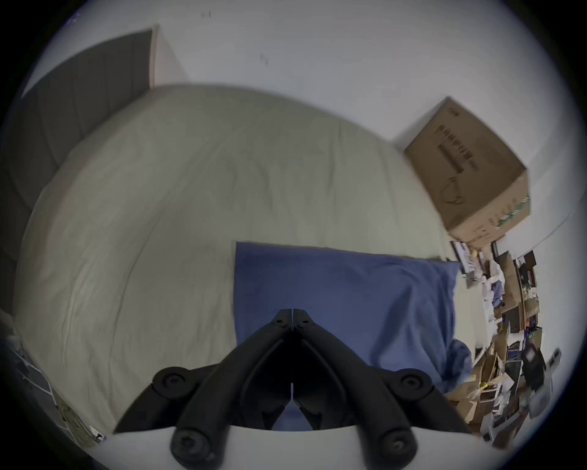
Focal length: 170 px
(1) In this image, is the point at (287, 293) over 4.1 inches away from the camera? Write 1 for yes and 0 for no.
Solution: 1
(2) Work out how far the point at (258, 350) is from the point at (301, 225). Answer in a sentence.
Solution: It comes to 9.9 inches.
(3) How far is the point at (293, 267) from me, looking through this camera? Answer in a sentence.
Solution: The point at (293, 267) sits about 10.0 inches away.
